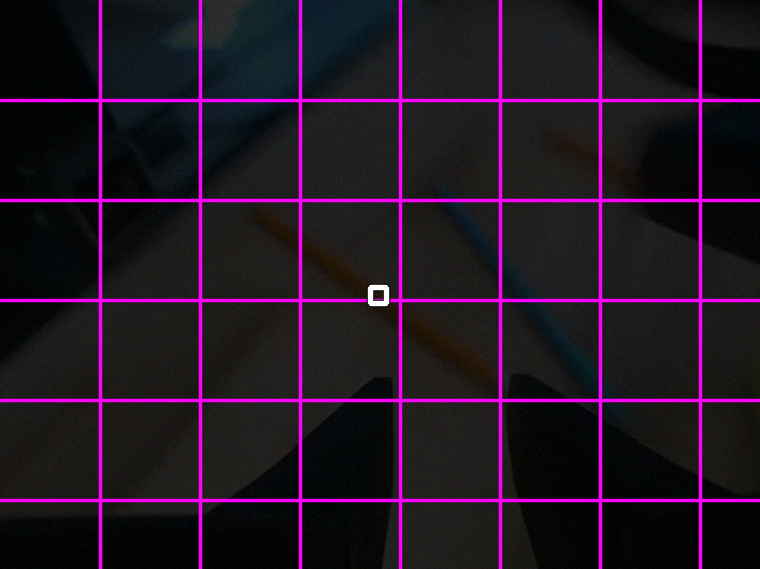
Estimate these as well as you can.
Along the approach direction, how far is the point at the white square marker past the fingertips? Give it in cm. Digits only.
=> 13.7
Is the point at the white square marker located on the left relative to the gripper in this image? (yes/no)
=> yes
